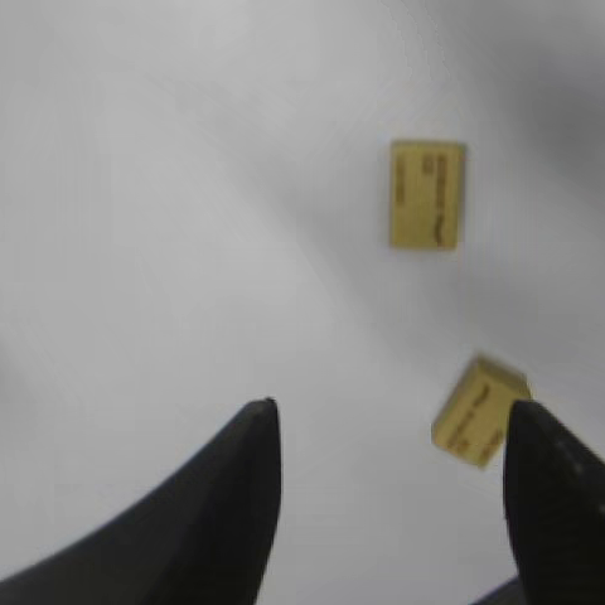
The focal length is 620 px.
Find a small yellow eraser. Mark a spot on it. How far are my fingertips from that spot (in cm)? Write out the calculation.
Where the fingertips would meet: pixel (391, 462), depth ≈ 12.0 cm
Small yellow eraser: pixel (425, 167), depth ≈ 18.8 cm
Forward = object depth - fingertip depth = 18.8 - 12.0 = 6.8 cm
Right of the fingertips ≈ 1.2 cm
Down from the fingertips ≈ -7.0 cm
Straight-line distance = √(forward² + right² + down²) = √(6.8² + 1.2² + (-7.0)²) = 9.8 cm
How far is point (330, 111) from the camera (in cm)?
19.5
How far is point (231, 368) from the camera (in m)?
0.225
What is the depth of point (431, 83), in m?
0.191
